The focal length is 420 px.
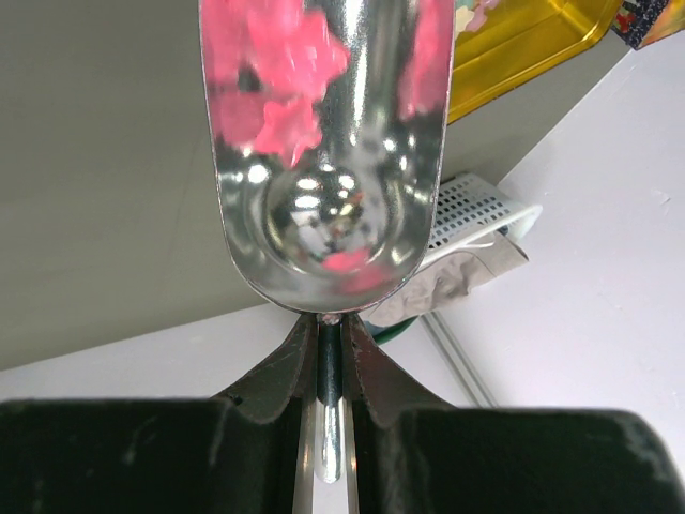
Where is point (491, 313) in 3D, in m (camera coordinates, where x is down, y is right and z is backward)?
(0.094, 0.267, -0.748)

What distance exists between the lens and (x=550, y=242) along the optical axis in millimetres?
647

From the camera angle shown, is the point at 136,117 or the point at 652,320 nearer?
the point at 136,117

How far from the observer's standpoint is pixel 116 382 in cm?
52.8

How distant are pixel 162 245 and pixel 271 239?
0.320 m

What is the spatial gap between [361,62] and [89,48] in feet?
0.657

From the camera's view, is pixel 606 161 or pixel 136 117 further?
pixel 606 161

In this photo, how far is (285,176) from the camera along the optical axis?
0.112 m

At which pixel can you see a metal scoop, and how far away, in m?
(328, 161), 0.110 m

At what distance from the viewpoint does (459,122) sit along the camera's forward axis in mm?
474

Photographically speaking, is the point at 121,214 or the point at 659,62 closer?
the point at 121,214

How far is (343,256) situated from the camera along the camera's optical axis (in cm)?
11.8

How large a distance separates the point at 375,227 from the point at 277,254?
0.028m

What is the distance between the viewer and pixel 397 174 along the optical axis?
113 mm

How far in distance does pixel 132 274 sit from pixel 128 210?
10.0 centimetres

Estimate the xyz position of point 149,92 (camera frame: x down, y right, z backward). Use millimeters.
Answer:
(-106, -122, -262)

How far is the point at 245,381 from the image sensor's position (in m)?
0.084

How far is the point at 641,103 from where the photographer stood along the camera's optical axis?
52.8 cm
